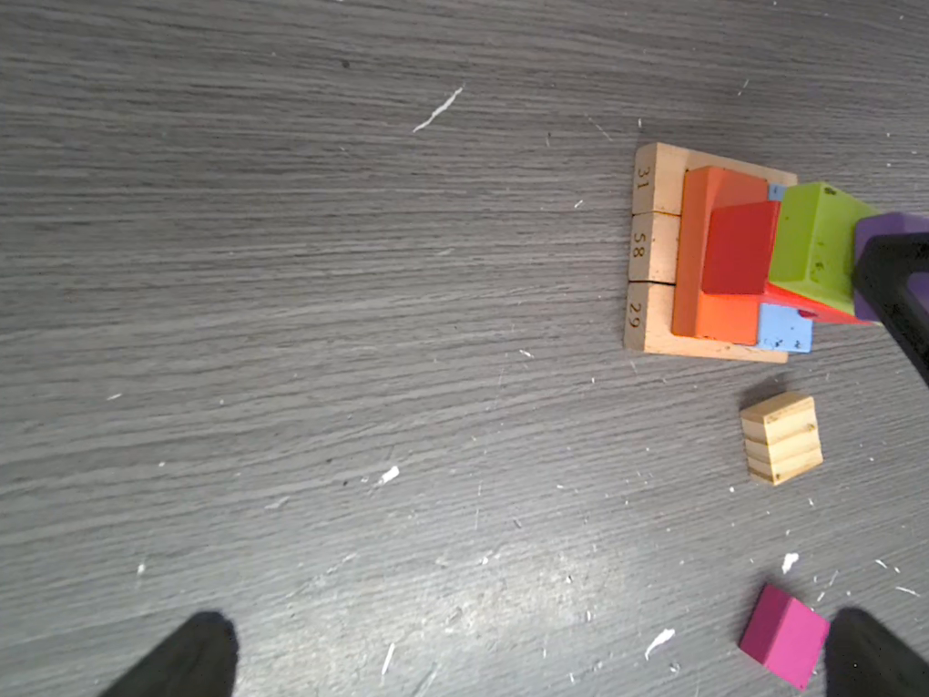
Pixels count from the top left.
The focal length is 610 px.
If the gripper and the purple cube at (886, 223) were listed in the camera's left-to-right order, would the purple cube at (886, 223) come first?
no
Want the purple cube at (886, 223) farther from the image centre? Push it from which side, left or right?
left
